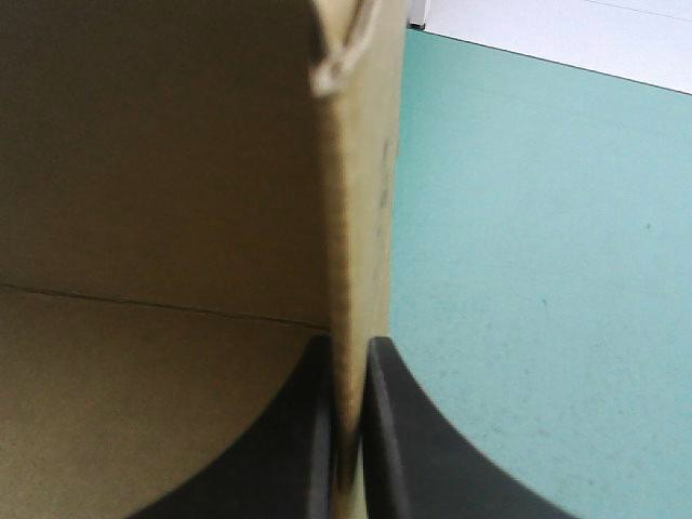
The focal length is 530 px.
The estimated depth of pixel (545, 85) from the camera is 40.3 cm.
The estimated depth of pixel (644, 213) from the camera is 32.9 cm.
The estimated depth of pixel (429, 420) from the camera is 8.5 cm.
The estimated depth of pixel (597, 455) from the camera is 24.4 cm.
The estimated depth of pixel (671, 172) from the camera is 35.0 cm.
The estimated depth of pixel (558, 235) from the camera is 31.8 cm.
